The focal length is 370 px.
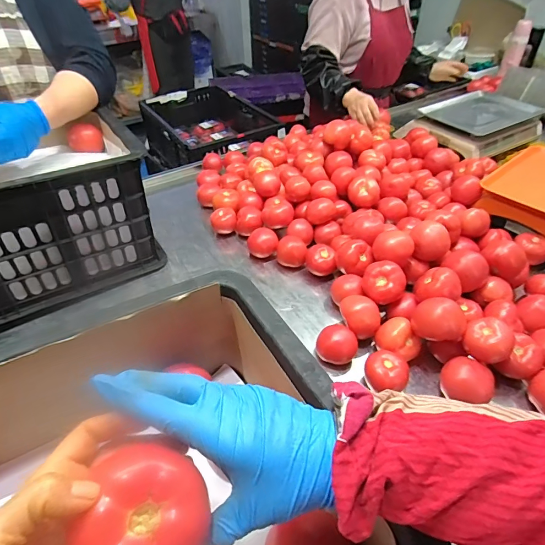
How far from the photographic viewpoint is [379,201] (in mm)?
884

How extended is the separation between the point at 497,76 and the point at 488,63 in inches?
5.45

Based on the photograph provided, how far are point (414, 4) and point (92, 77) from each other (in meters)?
1.91

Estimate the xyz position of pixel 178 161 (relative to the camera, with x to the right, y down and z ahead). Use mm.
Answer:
(-362, -425, 1433)

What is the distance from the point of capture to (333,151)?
3.197 feet

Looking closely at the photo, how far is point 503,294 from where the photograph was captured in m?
0.68

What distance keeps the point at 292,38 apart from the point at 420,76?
106.7 cm

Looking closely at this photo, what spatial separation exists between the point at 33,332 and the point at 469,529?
0.75 metres

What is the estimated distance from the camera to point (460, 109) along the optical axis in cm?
144.7

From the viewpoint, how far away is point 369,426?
0.814ft

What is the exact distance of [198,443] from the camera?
235mm

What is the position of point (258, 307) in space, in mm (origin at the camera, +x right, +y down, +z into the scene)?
(-15, 36, 391)

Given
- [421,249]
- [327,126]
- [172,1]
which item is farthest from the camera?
[172,1]

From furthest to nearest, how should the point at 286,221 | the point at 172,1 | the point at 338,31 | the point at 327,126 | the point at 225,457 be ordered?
the point at 172,1, the point at 338,31, the point at 327,126, the point at 286,221, the point at 225,457

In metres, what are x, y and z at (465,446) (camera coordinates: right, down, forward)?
(0.118, 0.106, 0.228)

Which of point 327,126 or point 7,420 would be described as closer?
point 7,420

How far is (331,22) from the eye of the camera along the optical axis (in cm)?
117.8

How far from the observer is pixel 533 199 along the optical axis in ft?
3.75

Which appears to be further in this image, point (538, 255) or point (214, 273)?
point (538, 255)

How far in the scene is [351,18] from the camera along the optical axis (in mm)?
1170

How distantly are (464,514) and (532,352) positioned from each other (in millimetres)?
456

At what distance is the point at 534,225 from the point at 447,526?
75.5cm

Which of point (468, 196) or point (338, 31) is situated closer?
point (468, 196)
